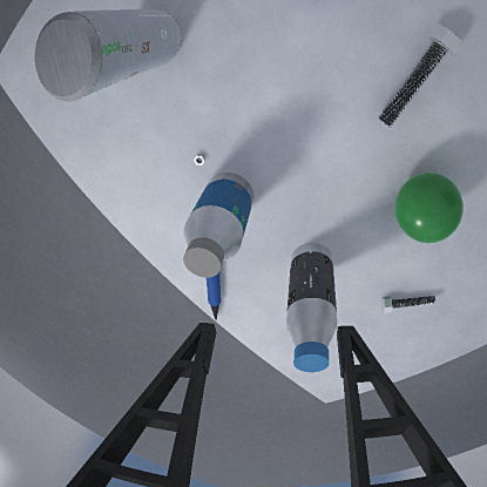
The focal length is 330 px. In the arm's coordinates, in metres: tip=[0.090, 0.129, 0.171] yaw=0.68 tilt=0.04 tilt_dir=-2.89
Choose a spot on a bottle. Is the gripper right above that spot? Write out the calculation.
Bottle: at (217, 223)
Going straight down, the gripper lands at: (296, 128)
Gap right in the image ≈ -0.059 m
Gap up in the image ≈ -0.052 m
Image right, in the arm's axes = (cos(yaw), sin(yaw)) = (cos(0.68), sin(0.68)) = (0.778, 0.629)
Image up, in the arm's axes = (-sin(yaw), cos(yaw)) = (-0.629, 0.778)
Move = gap right × image right + gap up × image up = -0.059 × (0.778, 0.629) + (-0.052) × (-0.629, 0.778) = (-0.013, -0.078) m
Goal = tip + move = (0.090, 0.129) + (-0.013, -0.078) = (0.077, 0.051) m
Length of the move = √((-0.013)² + (-0.078)²) = 0.079 m
Lined up (within 0.02 m)? 0.079 ≥ 0.02, so no
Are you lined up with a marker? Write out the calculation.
Marker: at (214, 293)
Going straight down, the gripper lands at: (296, 128)
Gap right in the image ≈ -0.098 m
Gap up in the image ≈ -0.202 m
Image right, in the arm's axes = (cos(yaw), sin(yaw)) = (cos(0.68), sin(0.68)) = (0.778, 0.629)
Image up, in the arm's axes = (-sin(yaw), cos(yaw)) = (-0.629, 0.778)
Move = gap right × image right + gap up × image up = -0.098 × (0.778, 0.629) + (-0.202) × (-0.629, 0.778) = (0.051, -0.219) m
Goal = tip + move = (0.090, 0.129) + (0.051, -0.219) = (0.141, -0.090) m
Length of the move = √(0.051² + (-0.219)²) = 0.225 m
Lined up (within 0.02 m)? 0.225 ≥ 0.02, so no
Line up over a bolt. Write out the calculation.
Bolt: at (426, 65)
Going straight down, the gripper lands at: (296, 128)
Gap right in the image ≈ 0.107 m
Gap up in the image ≈ 0.068 m
Image right, in the arm's axes = (cos(yaw), sin(yaw)) = (cos(0.68), sin(0.68)) = (0.778, 0.629)
Image up, in the arm's axes = (-sin(yaw), cos(yaw)) = (-0.629, 0.778)
Move = gap right × image right + gap up × image up = 0.107 × (0.778, 0.629) + 0.068 × (-0.629, 0.778) = (0.040, 0.120) m
Goal = tip + move = (0.090, 0.129) + (0.040, 0.120) = (0.130, 0.249) m
Length of the move = √(0.040² + 0.120²) = 0.126 m
Lined up already (within 0.02 m)? 0.126 ≥ 0.02, so no
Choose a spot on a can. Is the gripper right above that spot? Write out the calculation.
Can: at (102, 48)
Going straight down, the gripper lands at: (296, 128)
Gap right in the image ≈ -0.101 m
Gap up in the image ≈ 0.090 m
Image right, in the arm's axes = (cos(yaw), sin(yaw)) = (cos(0.68), sin(0.68)) = (0.778, 0.629)
Image up, in the arm's axes = (-sin(yaw), cos(yaw)) = (-0.629, 0.778)
Move = gap right × image right + gap up × image up = -0.101 × (0.778, 0.629) + 0.090 × (-0.629, 0.778) = (-0.135, 0.006) m
Goal = tip + move = (0.090, 0.129) + (-0.135, 0.006) = (-0.045, 0.135) m
Length of the move = √((-0.135)² + 0.006²) = 0.135 m
Lined up (within 0.02 m)? 0.135 ≥ 0.02, so no
